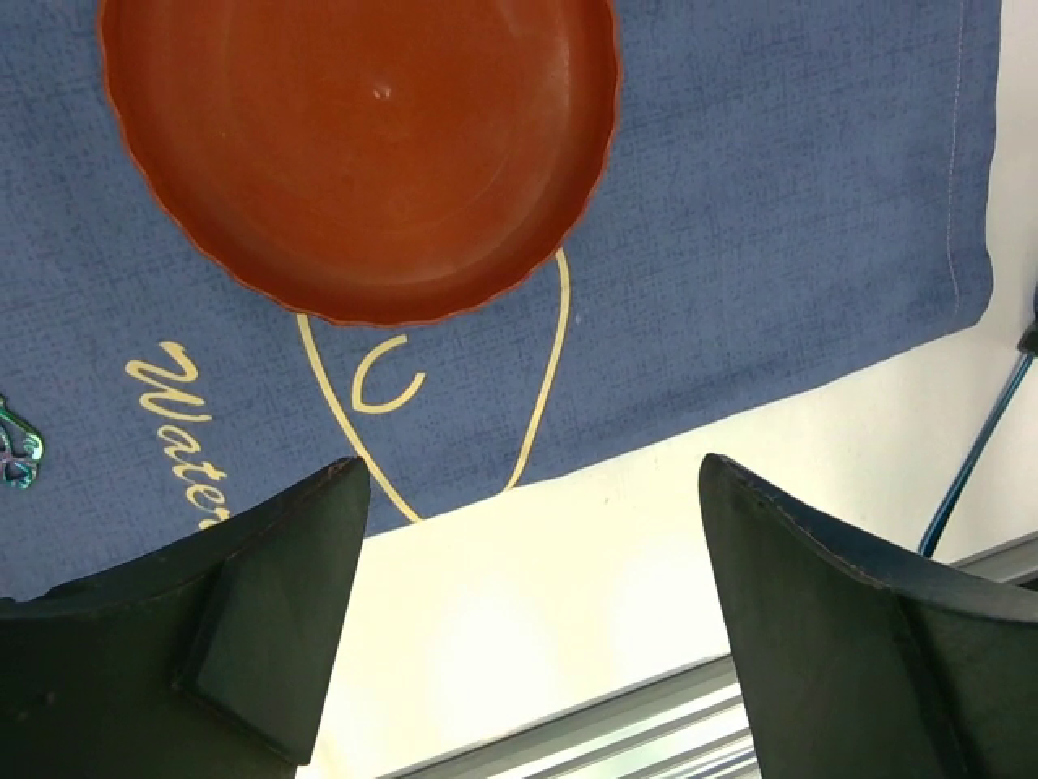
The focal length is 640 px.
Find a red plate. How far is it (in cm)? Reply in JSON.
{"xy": [380, 161], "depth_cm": 24.3}
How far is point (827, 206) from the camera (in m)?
0.29
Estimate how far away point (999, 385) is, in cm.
36.3
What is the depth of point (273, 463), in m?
0.27
